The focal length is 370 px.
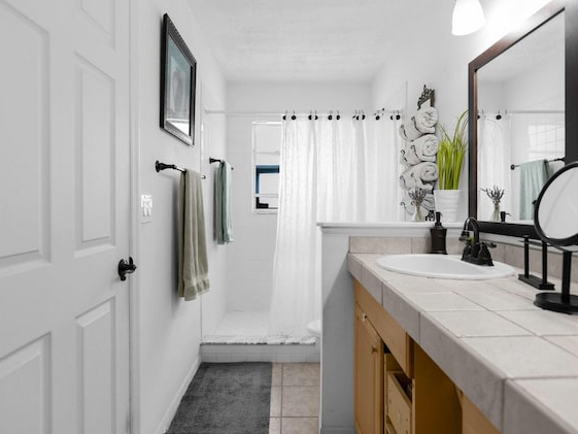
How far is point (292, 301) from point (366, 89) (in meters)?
2.35

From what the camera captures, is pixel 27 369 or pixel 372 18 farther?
pixel 372 18

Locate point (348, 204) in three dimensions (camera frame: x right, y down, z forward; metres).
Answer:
(0.46, -0.10, 2.84)

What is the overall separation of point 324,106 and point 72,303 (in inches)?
130

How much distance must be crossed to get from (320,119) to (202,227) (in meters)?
1.30

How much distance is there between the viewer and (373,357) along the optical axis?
56.4 inches

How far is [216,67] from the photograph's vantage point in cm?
333

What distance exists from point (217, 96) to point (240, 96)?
0.52 m

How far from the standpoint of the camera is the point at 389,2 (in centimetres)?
233

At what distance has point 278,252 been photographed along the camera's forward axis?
2899 millimetres

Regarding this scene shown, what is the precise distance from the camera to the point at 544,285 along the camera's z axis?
1.03 metres

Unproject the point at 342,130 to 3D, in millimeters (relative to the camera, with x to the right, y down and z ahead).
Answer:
(417, -672, 2871)

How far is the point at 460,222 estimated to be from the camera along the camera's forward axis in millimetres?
1948

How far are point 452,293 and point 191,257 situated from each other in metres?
1.46

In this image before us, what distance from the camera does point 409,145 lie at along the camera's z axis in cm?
239

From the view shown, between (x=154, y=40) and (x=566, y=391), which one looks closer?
(x=566, y=391)

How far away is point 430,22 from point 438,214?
1.44 metres

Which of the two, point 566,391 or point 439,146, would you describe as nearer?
point 566,391

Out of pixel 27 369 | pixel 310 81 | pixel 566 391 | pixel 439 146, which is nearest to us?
pixel 566 391

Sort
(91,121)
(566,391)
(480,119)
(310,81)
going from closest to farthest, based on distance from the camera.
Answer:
1. (566,391)
2. (91,121)
3. (480,119)
4. (310,81)

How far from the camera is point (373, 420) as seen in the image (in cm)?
144

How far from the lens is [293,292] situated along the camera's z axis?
2.91m

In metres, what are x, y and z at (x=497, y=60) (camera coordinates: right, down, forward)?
(0.91, -0.69, 1.61)
